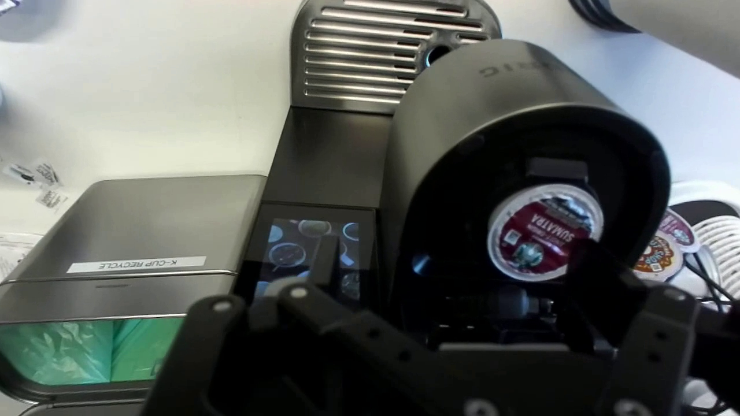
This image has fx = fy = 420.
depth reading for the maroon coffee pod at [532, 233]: 18.2 cm
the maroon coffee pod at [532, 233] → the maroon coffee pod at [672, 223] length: 24.7 cm
